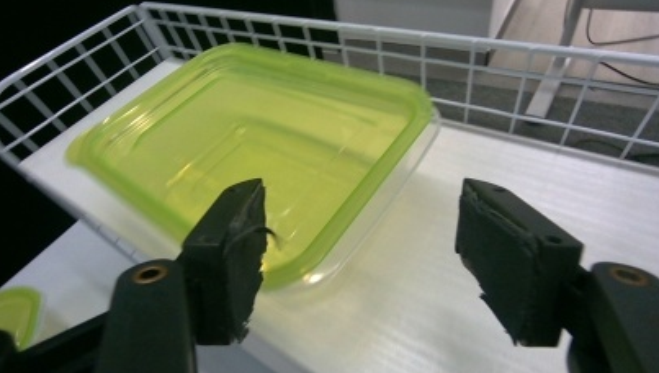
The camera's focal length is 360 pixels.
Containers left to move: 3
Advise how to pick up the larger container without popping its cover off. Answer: Grip it by the sides of its clear body rather than pulling on the lid.
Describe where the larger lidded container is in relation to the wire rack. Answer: The larger lidded container is inside the white wire rack, near its corner.
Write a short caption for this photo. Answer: Gripper near a green-lidded plastic container
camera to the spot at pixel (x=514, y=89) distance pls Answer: approx. 146.0 cm
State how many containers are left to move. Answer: There are 3 containers left to move.
